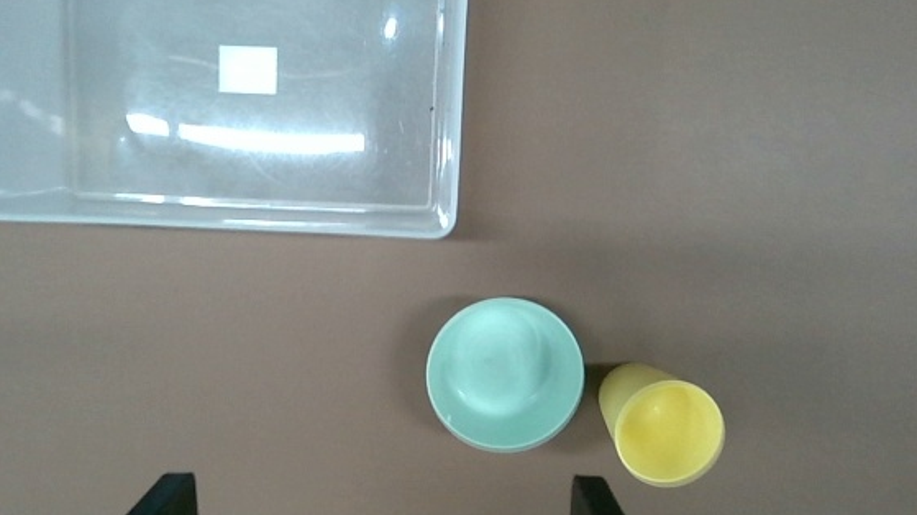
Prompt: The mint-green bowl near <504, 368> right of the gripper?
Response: yes

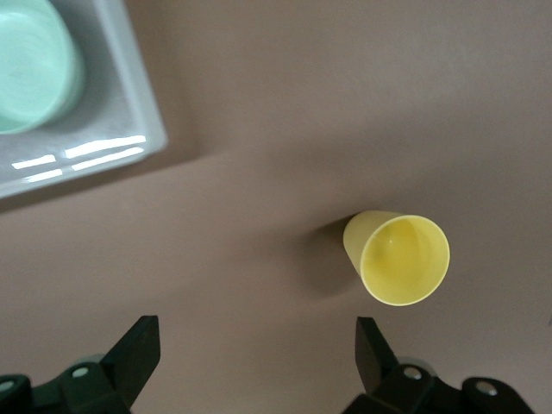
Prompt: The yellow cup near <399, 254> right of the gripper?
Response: yes

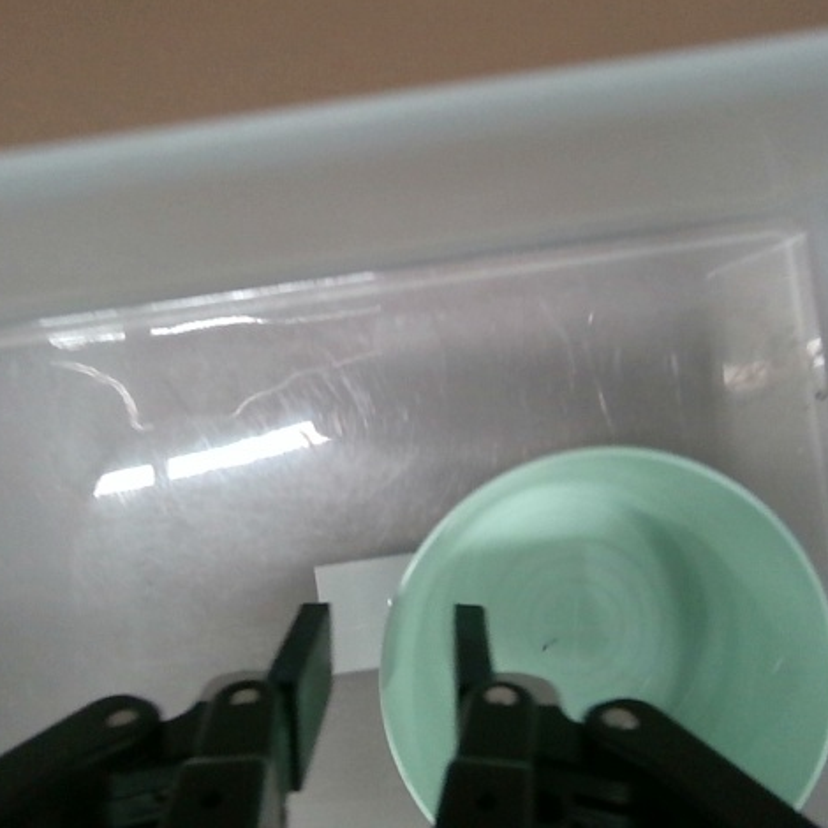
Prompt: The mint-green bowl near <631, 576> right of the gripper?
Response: yes

